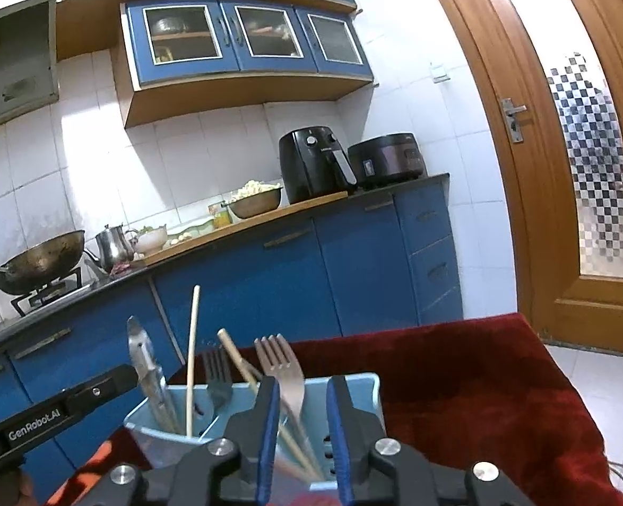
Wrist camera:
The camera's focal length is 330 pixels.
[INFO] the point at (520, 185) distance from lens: 1093 millimeters
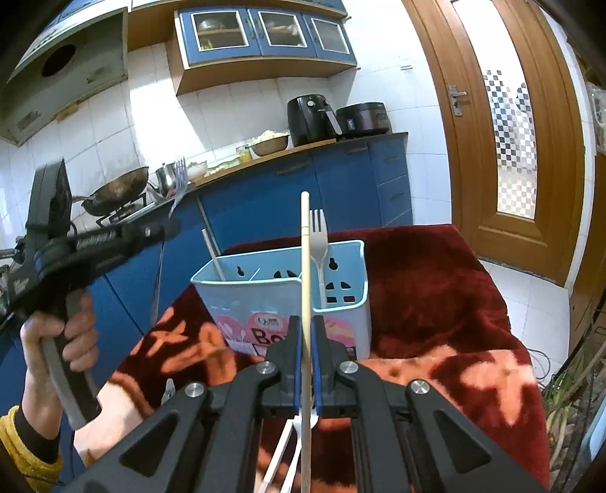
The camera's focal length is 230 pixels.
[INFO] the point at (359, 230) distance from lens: 502 millimeters
